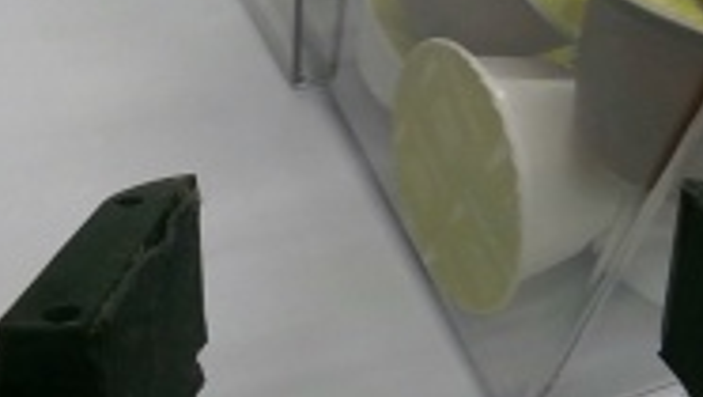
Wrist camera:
So how far away from us is point (x=20, y=194) in this picture? Tell me briefly.
Answer: Close to 25.2 cm.
Give me the direct distance from point (x=20, y=194) to point (x=13, y=334). Answer in a sentence.
Answer: I get 19.7 cm.
How far off is point (x=62, y=327) from point (x=88, y=13)? Answer in a sentence.
Answer: That's roughly 28.1 cm.
